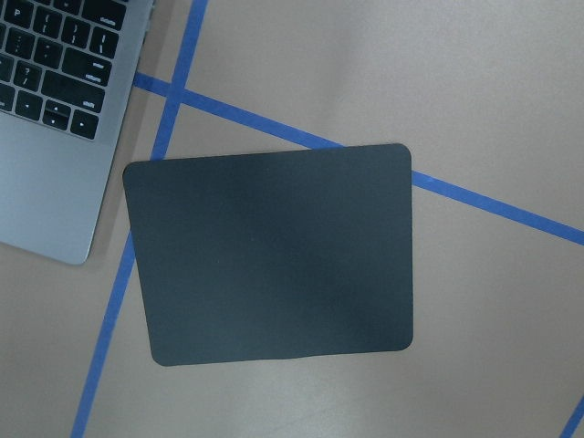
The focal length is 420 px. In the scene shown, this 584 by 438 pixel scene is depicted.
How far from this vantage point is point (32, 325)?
1.083ft

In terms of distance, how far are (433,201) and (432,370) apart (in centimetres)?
14.1

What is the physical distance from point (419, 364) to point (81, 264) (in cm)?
27.7

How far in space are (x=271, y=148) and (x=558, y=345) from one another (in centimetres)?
27.9

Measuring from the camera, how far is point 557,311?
33.3cm

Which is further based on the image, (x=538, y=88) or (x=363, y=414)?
(x=363, y=414)

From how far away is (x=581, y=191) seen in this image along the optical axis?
0.31m

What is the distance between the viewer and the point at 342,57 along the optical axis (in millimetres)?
288

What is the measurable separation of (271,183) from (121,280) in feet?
0.45

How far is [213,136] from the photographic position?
299 mm

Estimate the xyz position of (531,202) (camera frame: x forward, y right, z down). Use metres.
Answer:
(0.312, 0.178, -0.012)

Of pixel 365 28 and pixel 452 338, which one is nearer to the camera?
pixel 365 28

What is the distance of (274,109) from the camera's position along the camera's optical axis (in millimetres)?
295

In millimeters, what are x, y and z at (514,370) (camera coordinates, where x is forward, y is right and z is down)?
(344, 182, 126)

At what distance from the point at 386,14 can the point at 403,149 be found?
0.299 ft

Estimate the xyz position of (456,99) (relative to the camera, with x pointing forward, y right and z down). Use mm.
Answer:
(295, 115, -83)

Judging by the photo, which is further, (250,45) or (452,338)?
(452,338)

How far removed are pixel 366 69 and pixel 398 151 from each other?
61 mm

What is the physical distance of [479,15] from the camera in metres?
0.28

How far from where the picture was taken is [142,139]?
300mm

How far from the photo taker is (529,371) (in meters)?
0.34
